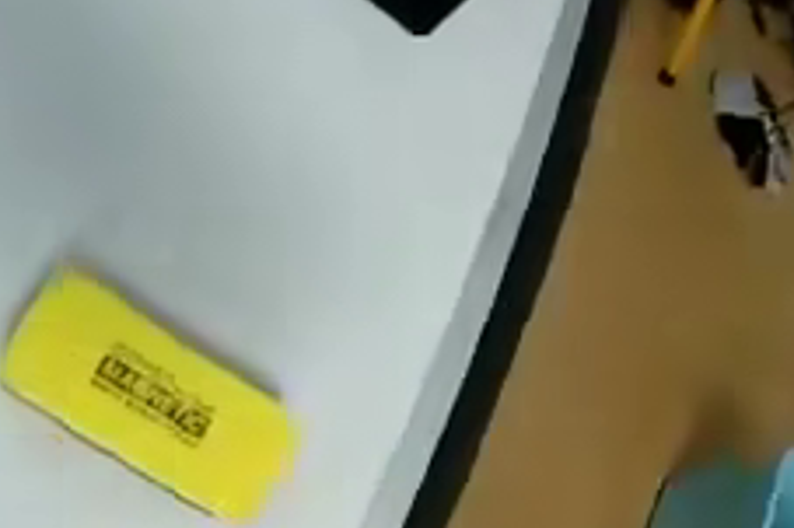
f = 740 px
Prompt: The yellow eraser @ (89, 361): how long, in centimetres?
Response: 11.0 centimetres.

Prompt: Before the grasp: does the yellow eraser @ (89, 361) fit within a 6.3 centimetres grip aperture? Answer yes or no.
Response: Yes.

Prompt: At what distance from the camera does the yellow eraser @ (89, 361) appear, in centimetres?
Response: 25.3 centimetres.

